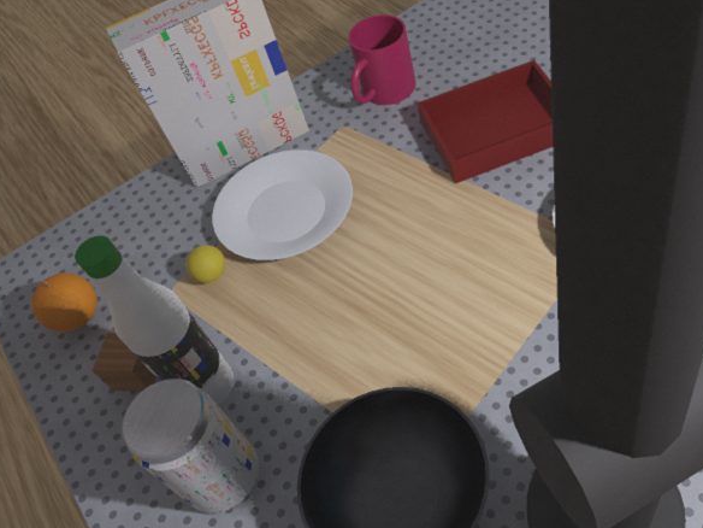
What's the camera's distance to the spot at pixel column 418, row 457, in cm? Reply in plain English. Around 65.7 centimetres.
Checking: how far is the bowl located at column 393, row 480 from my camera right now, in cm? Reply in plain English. The depth is 65.1 centimetres.
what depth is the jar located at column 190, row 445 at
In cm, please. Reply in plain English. Estimated at 58.0 centimetres.
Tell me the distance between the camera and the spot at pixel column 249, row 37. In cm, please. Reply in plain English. Around 83.1 centimetres.
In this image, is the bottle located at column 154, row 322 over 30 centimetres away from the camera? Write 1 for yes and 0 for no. 1
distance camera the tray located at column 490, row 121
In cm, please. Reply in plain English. 89.5 centimetres.
